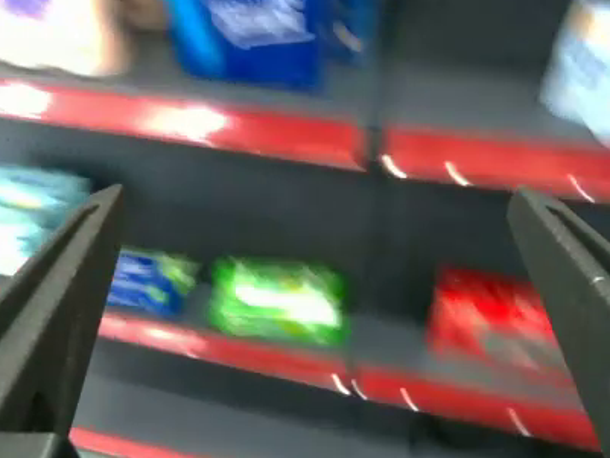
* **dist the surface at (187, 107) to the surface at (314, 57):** 14 centimeters
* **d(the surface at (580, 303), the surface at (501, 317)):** 61 centimeters
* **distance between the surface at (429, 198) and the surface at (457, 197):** 4 centimeters
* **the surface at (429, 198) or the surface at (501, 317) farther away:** the surface at (429, 198)
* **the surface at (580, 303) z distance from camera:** 9 centimeters
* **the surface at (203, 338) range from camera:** 75 centimeters
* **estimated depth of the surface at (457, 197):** 85 centimeters
